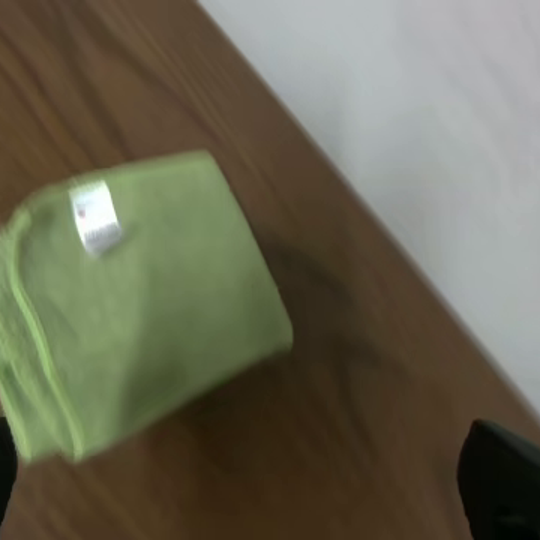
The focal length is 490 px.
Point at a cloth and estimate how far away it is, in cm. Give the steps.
Location: (114, 330)
Edge pixels: (63, 183), (166, 411)
Span in the image = √((166 - 63)² + (411 - 183)²) = 250 px
Actual span ≈ 11.7 cm
Distance from the camera = focal length × actual span / span in the image = 490 × 11.7 / 250 = 22.9 cm
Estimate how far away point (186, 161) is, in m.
0.261
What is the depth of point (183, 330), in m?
0.247
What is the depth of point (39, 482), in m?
0.231
